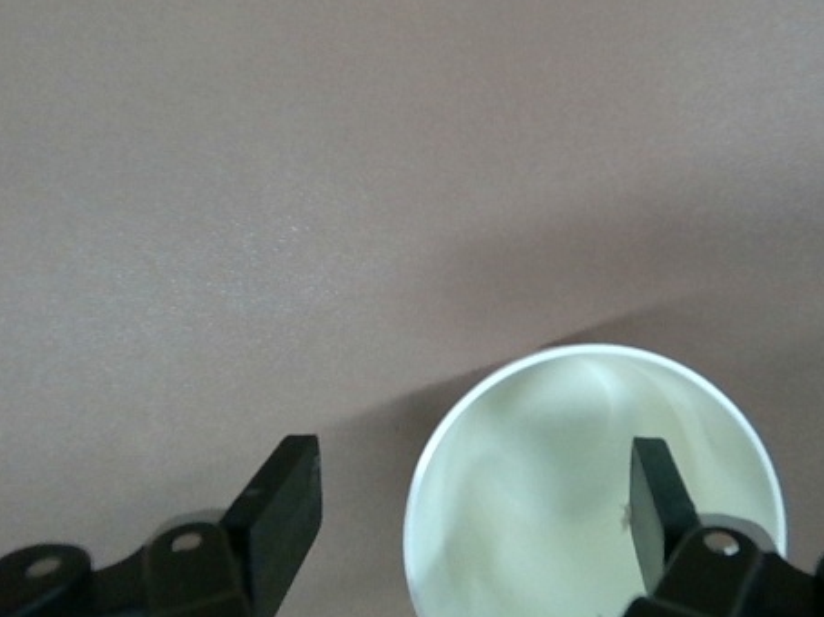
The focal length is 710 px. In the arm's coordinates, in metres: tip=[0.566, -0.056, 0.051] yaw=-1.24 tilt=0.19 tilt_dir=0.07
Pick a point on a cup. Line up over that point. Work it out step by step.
Cup: at (518, 541)
Going straight down, the gripper lands at: (476, 447)
Offset right in the picture ≈ 0.011 m
Offset up in the picture ≈ -0.025 m
Picture right, in the arm's axes = (cos(yaw), sin(yaw)) = (cos(-1.24), sin(-1.24)) = (0.325, -0.946)
Picture up, in the arm's axes = (-sin(yaw), cos(yaw)) = (0.946, 0.325)
Move = offset right * picture right + offset up * picture up = 0.011 * (0.325, -0.946) + (-0.025) * (0.946, 0.325) = (-0.020, -0.019) m
Target = tip + move = (0.566, -0.056) + (-0.020, -0.019) = (0.546, -0.075) m
Length of the move = sqrt((-0.020)^2 + (-0.019)^2) = 0.028 m
Lined up before the move (within 0.02 m)? 0.028 >= 0.02, so no
